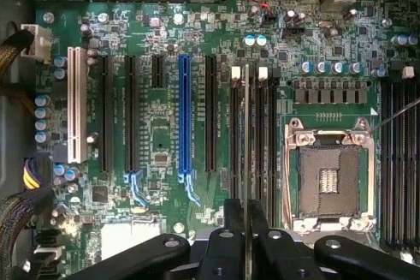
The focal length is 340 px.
Question: What would you say the width of the empty processor socket @ (327, 174) is, in centimeters? Leave out the unit.
Answer: 4.8

Question: What is the depth value of the empty processor socket @ (327, 174), in centimeters? Leave out the unit.
Answer: 27.2

